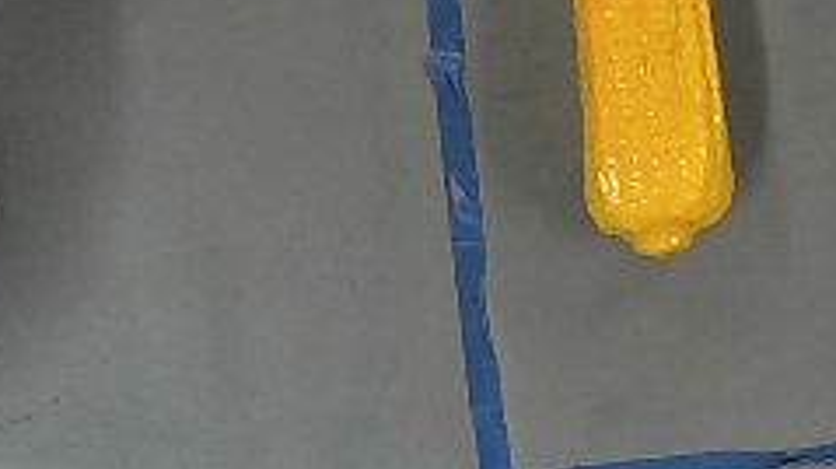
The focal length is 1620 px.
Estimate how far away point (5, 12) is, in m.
0.480
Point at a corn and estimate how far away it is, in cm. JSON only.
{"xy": [659, 155], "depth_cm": 45.2}
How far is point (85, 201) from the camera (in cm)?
48.4
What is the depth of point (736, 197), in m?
0.490
